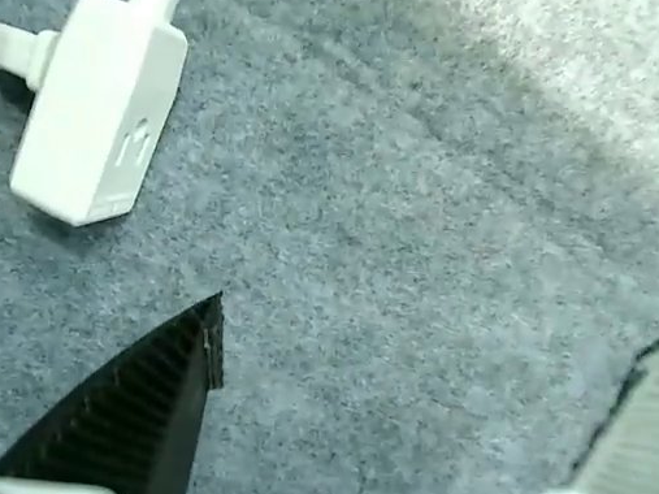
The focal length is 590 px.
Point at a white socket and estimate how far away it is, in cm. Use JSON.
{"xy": [100, 89], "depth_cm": 12.3}
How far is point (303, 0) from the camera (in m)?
0.143
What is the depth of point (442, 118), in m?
0.148
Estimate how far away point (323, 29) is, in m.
0.144
